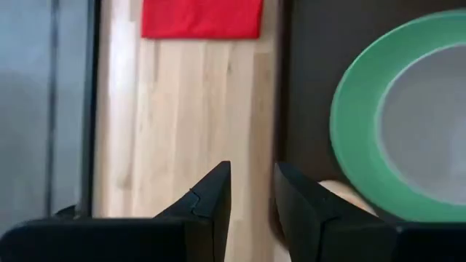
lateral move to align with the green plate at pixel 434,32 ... Right by 23.7 cm.
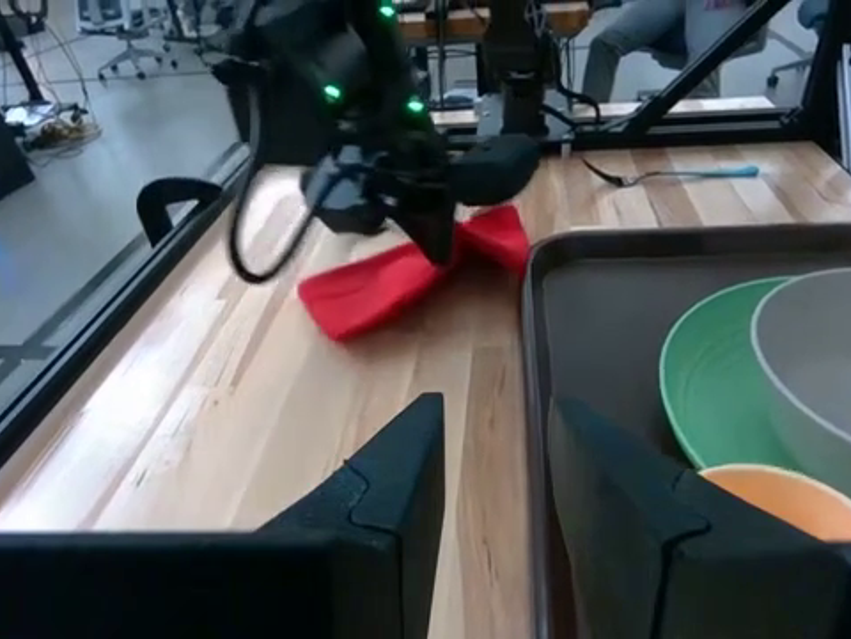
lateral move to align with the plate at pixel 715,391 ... Right by 16.4 cm.
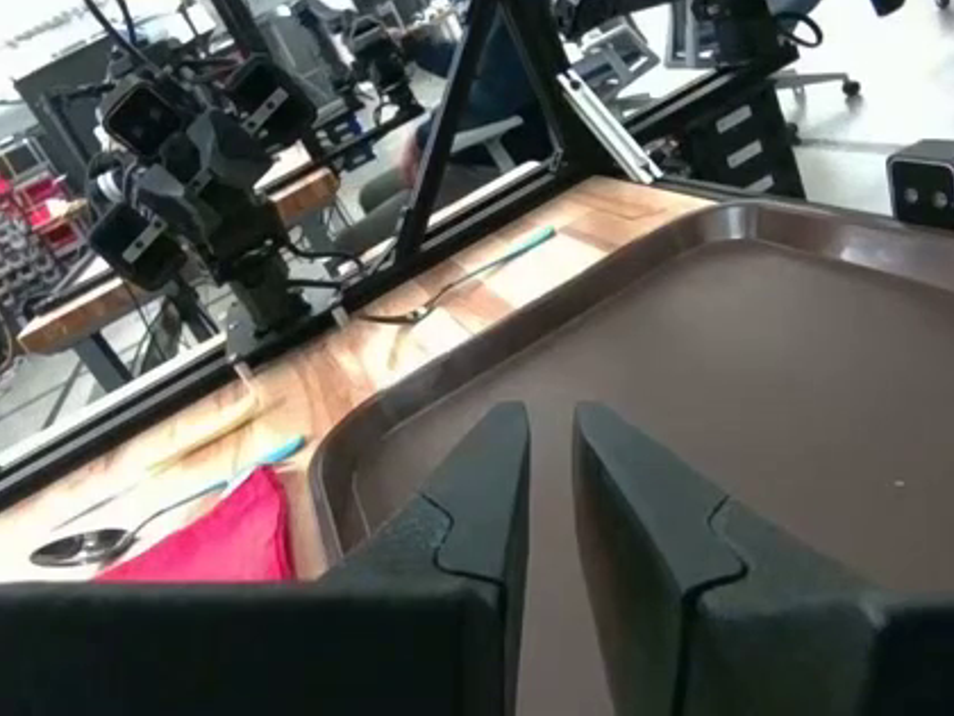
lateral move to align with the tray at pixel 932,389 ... Right by 18.1 cm.
